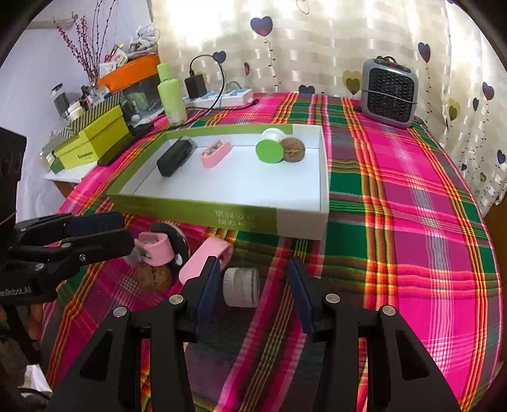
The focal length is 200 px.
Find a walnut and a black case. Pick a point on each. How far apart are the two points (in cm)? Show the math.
Walnut: pixel (293, 151), depth ≈ 21.1 cm
Black case: pixel (176, 157), depth ≈ 24.1 cm
Difference in the image plane ≈ 14.9 cm
Depth difference = 24.1 − 21.1 = 3.0 cm
Straight-line distance = √(difference in the image plane² + depth difference²) = √(14.9² + 3.0²) = 15.2 cm
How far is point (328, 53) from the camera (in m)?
0.359
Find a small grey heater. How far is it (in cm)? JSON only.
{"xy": [390, 92], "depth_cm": 24.0}
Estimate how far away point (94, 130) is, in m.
0.338
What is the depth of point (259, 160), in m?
0.239
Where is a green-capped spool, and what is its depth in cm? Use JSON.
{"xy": [269, 149], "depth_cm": 21.7}
